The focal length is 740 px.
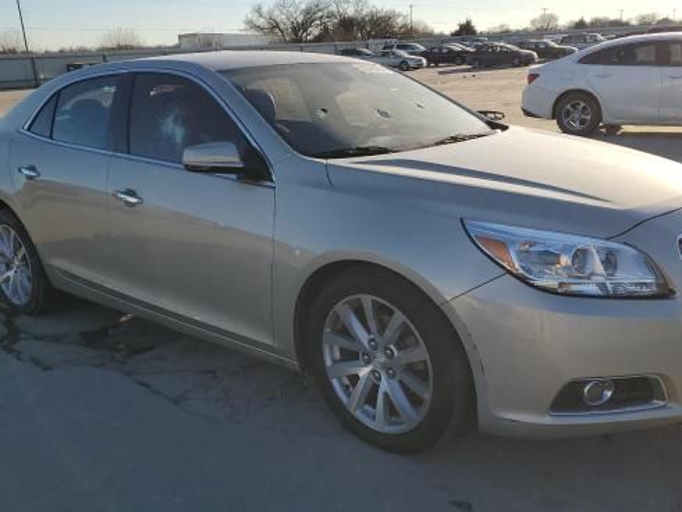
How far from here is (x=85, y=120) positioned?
426cm

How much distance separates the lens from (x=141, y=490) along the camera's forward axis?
288 cm

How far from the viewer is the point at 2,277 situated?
16.6ft

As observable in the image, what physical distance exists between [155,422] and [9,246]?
219cm

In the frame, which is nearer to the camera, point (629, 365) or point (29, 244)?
point (629, 365)

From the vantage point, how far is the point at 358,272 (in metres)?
2.89

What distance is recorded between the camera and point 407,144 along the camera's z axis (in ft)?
11.6

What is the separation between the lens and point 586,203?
267 centimetres

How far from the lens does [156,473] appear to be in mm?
2991

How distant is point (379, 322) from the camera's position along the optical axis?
116 inches

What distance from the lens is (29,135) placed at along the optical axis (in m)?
4.61

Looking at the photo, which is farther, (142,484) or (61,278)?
(61,278)

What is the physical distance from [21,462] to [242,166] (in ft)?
5.15

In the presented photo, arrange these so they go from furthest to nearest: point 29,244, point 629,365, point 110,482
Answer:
point 29,244, point 110,482, point 629,365

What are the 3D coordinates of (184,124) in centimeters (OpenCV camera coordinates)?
(-78, -65, 368)

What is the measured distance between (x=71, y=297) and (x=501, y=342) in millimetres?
3357

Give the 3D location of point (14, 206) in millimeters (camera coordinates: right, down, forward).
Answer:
(-2039, -308, 4641)

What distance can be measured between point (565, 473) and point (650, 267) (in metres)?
0.91

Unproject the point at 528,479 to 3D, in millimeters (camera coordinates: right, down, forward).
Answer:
(730, 871, 2843)

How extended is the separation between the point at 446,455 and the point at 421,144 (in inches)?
58.3

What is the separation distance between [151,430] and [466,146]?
198 cm

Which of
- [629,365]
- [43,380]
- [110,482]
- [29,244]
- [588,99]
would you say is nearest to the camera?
[629,365]

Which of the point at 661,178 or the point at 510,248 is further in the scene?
the point at 661,178
